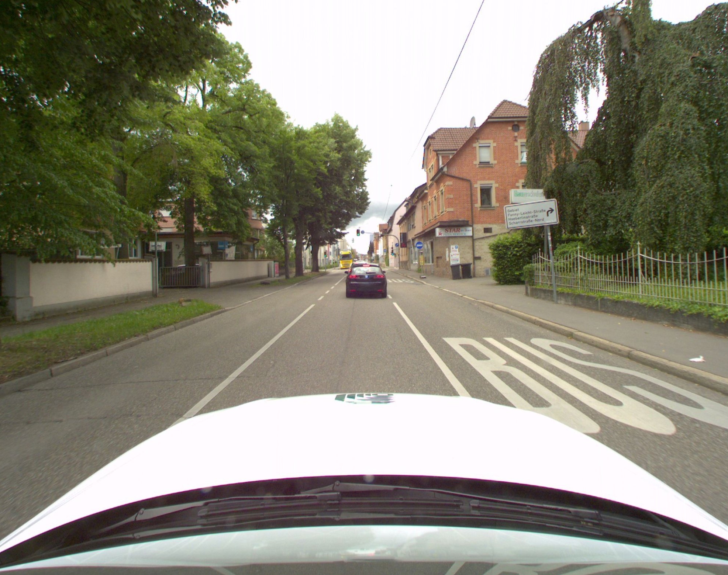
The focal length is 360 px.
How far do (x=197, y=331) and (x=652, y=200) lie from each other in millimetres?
12171

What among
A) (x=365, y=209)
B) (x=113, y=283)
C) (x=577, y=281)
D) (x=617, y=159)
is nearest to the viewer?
(x=577, y=281)

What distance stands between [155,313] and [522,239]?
51.0 feet

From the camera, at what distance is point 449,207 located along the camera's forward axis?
82.0 ft

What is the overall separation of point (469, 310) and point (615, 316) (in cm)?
373

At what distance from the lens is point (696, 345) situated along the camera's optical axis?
579cm

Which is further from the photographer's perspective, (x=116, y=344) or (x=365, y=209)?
(x=365, y=209)

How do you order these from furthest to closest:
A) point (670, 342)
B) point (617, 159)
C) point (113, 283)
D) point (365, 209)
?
1. point (365, 209)
2. point (113, 283)
3. point (617, 159)
4. point (670, 342)

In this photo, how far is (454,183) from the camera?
81.7ft

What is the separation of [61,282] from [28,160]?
4111 mm

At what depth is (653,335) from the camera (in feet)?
21.2

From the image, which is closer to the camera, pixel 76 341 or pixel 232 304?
pixel 76 341

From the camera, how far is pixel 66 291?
38.4 ft

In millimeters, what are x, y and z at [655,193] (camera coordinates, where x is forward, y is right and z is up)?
(9507, 7806, 2508)

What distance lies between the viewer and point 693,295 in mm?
6875

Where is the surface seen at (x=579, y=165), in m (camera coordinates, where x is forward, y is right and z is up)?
(14.55, 8.92, 5.02)

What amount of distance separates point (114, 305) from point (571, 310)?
49.4ft

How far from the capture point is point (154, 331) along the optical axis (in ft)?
27.0

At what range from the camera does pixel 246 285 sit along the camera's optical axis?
24.4m

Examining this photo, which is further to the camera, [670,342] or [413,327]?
[413,327]

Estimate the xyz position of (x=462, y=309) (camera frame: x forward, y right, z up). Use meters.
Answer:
(11.19, 3.02, -0.67)

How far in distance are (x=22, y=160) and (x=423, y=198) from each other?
30027 mm

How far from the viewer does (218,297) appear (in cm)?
1637
